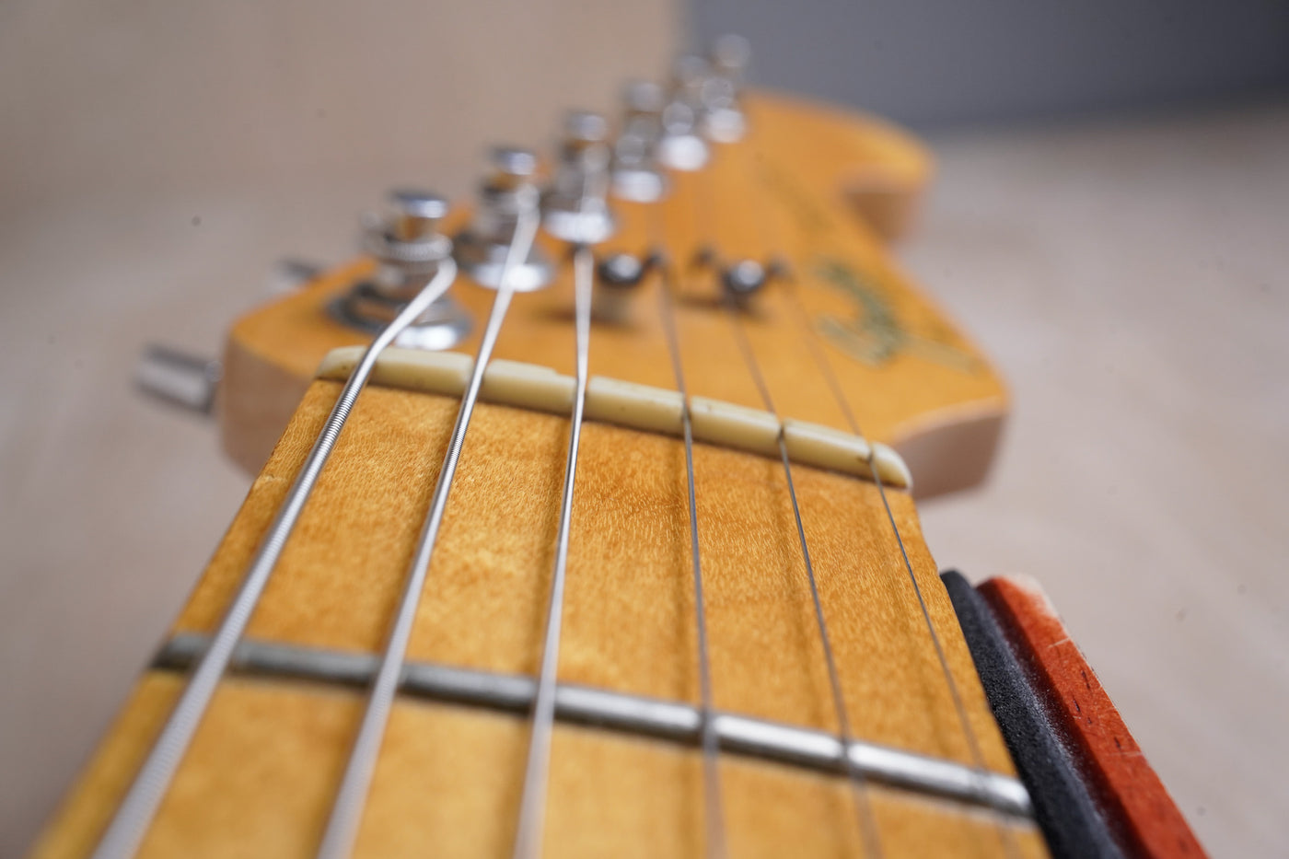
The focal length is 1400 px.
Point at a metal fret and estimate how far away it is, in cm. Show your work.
Position in the image: (624, 717)
Endpoints: (173, 640), (1024, 788)
Span in pixels = sqrt((1024 - 173)**2 + (788 - 640)**2) = 864 px
Physical span ~ 4.1 cm
Depth = focal length * physical span / span in pixels = 1400 * 4.1 / 864 = 6.6 cm
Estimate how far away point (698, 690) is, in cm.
6.9
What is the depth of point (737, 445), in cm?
9.6
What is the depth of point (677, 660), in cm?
7.1
